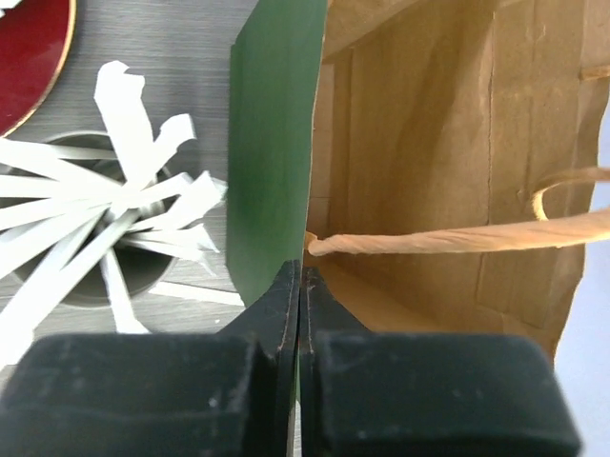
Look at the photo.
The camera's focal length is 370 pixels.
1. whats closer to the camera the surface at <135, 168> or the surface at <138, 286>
the surface at <135, 168>
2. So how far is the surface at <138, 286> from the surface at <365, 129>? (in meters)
0.220 m
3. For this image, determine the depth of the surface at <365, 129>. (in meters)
0.327 m
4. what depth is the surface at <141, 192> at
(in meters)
0.228 m
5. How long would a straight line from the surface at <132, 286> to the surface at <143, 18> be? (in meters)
0.252 m
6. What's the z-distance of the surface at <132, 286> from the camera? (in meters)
0.245 m
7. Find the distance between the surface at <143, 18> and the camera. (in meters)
0.339 m
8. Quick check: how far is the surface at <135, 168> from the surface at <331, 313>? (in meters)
0.163 m
